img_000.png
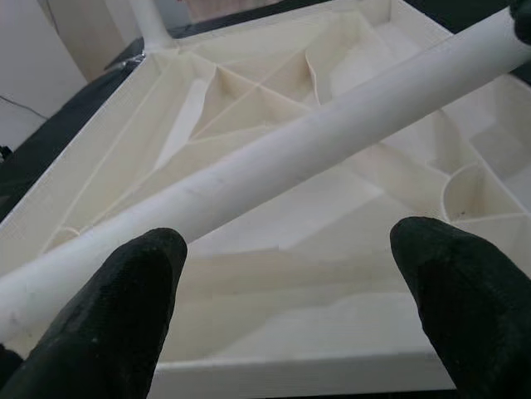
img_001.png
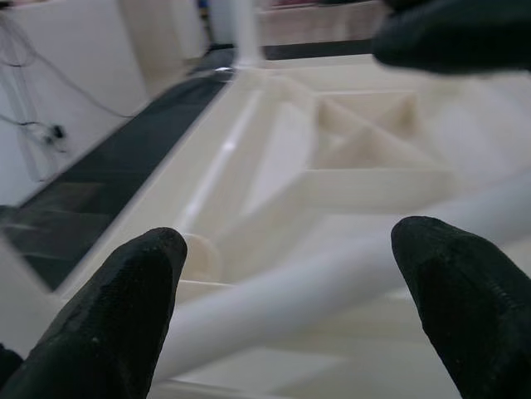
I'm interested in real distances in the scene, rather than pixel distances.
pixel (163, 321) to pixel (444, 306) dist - 6 centimetres.
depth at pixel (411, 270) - 9 centimetres.
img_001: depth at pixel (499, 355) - 6 centimetres.
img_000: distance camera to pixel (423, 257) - 8 centimetres.
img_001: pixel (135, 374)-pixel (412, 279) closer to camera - Pixel (135, 374).
